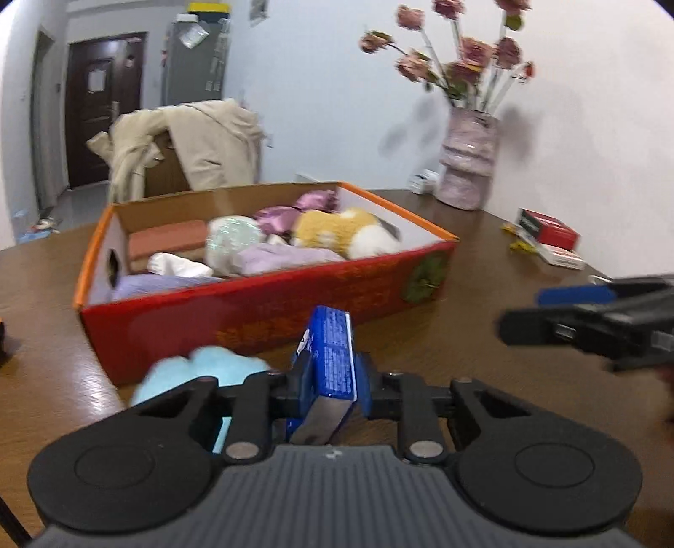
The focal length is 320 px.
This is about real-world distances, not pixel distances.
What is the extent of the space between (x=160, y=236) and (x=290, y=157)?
4.550ft

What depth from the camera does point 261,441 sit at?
62 millimetres

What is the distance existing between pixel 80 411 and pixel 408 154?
1.00m

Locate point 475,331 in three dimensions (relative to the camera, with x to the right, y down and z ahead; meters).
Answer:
(0.141, 0.051, 0.294)

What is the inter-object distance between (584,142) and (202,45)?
291.7 centimetres

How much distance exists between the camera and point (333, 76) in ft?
3.71

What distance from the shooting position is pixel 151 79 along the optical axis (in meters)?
3.05

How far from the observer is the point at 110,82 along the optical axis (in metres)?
2.72

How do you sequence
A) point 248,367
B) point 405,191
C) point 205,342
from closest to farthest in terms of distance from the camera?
point 248,367 < point 205,342 < point 405,191

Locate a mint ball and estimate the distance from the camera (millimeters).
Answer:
[232,240], 290 millimeters

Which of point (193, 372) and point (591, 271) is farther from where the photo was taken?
point (591, 271)

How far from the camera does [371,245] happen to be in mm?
337

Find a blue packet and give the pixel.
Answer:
(331, 358)

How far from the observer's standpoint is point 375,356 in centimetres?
24.9

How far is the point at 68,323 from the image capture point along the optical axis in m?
0.22

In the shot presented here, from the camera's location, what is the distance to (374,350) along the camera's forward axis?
0.840 feet

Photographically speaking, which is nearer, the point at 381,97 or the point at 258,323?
the point at 258,323

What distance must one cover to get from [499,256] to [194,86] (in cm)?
287.1

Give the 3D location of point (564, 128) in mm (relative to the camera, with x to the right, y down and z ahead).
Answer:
(512, -341, 504)

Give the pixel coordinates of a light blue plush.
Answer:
(198, 373)

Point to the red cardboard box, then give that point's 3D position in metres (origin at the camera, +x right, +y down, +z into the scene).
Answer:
[270,312], at (-0.047, 0.022, 0.218)

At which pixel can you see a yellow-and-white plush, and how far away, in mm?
(341,229), 356 mm
